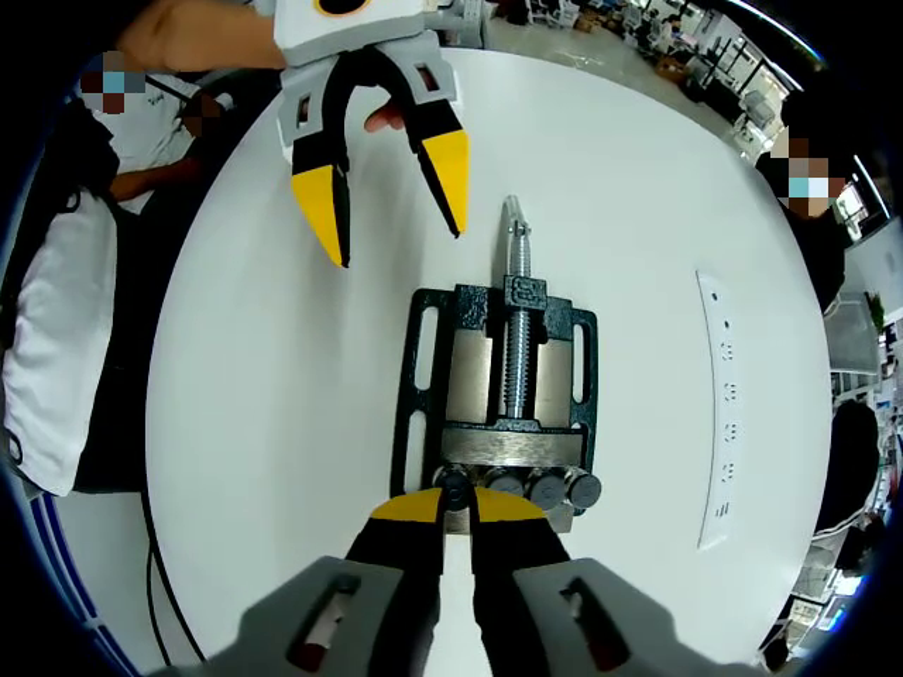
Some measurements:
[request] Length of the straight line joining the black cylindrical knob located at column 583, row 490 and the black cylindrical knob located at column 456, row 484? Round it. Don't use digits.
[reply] seven centimetres
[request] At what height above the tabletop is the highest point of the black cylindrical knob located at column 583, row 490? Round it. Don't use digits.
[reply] six centimetres
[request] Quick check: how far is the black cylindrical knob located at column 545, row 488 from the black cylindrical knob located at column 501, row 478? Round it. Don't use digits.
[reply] two centimetres
